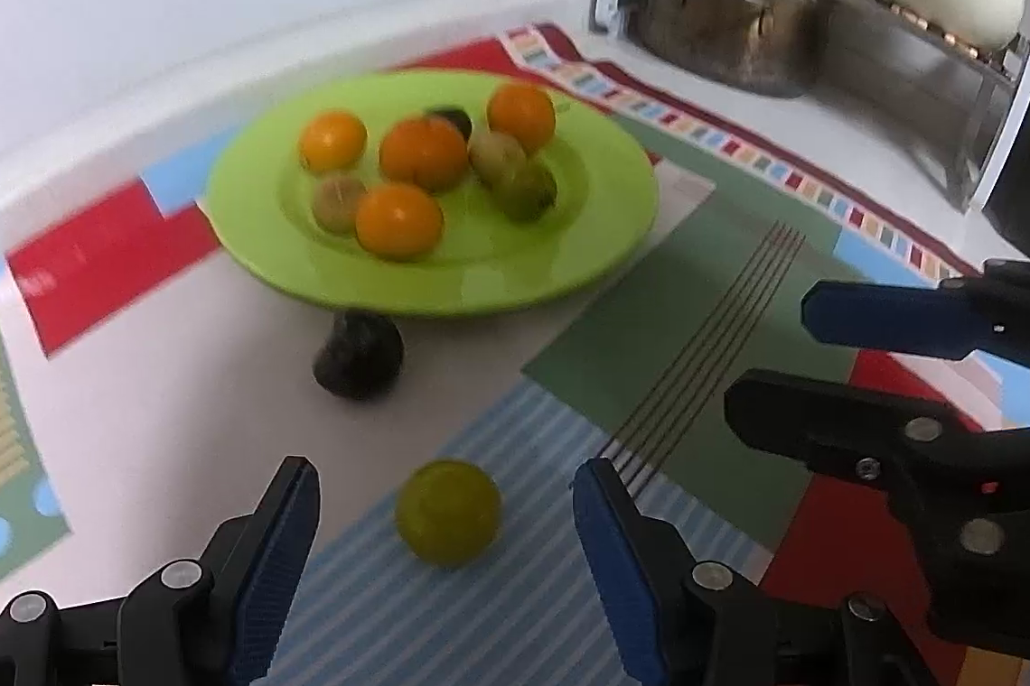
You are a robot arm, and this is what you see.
the yellow-green round fruit near (450, 503) width, estimated	0.028 m.
the dark round fruit near (360, 360) width, estimated	0.025 m.
the lime green plate near (490, 263) depth (from camera)	0.218 m.
the large orange near (520, 107) range from camera	0.263 m.
the yellow-green round fruit near (450, 503) vs the dark round fruit near (360, 360) farther	The dark round fruit.
